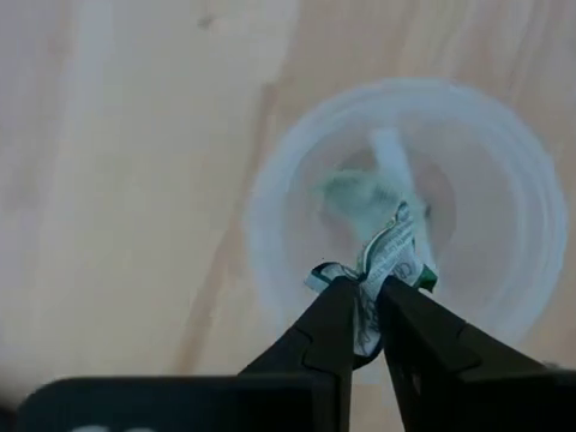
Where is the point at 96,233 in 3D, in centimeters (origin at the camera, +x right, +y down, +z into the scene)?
(-9.6, 0.9, 20.6)

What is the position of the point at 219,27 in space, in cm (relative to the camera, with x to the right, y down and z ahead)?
(-3.0, -8.4, 17.7)

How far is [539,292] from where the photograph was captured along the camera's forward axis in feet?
0.59

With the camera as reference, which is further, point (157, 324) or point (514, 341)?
point (157, 324)

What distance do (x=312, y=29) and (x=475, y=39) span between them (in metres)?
0.07

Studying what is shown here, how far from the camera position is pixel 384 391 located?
204 millimetres

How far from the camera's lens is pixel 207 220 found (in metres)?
0.20

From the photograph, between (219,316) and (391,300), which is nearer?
(391,300)

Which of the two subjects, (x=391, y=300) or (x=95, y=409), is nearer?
(x=95, y=409)

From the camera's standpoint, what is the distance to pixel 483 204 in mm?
176

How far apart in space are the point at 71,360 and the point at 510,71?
26.8 centimetres

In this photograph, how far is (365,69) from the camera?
172mm

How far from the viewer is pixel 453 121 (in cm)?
17.1

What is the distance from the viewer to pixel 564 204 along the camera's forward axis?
0.560 ft

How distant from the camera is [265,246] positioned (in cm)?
19.6

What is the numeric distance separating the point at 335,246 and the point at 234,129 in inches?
2.91

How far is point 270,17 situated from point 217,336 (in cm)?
15.9

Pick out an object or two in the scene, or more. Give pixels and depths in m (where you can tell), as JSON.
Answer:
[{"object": "crumpled packet", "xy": [387, 267], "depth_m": 0.103}, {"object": "clear bin", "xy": [516, 180]}]
